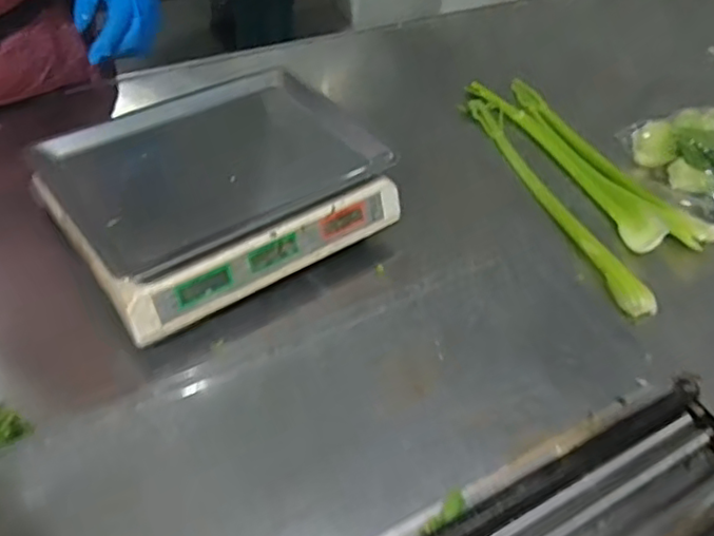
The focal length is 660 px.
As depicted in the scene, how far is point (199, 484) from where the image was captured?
39.4 cm

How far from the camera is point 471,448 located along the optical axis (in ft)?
1.420

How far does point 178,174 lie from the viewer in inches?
28.03

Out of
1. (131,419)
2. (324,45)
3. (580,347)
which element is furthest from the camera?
(324,45)

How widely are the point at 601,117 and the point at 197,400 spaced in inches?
46.16

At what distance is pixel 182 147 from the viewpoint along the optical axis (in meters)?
0.743

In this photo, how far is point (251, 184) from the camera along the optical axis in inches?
27.68

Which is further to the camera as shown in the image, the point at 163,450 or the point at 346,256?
the point at 346,256

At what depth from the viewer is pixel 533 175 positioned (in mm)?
912

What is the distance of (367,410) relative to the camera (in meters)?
0.437

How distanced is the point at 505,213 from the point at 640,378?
0.416 meters

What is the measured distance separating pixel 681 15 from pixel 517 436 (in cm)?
104.0

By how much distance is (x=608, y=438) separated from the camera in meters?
0.441

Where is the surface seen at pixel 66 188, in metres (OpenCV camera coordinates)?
(-0.299, -0.082, 0.678)

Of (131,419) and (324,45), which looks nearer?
(131,419)

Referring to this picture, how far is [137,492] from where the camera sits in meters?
0.388

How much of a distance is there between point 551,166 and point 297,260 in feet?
1.390

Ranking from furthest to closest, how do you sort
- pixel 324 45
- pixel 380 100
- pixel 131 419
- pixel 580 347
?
pixel 324 45, pixel 380 100, pixel 580 347, pixel 131 419

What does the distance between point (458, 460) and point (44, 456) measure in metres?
0.257

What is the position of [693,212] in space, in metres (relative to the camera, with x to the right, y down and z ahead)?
(0.454, -0.075, 0.887)

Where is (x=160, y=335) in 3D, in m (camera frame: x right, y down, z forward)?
(-0.189, 0.065, 0.634)

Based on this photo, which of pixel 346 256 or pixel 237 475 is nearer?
pixel 237 475

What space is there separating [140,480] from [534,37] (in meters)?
1.231
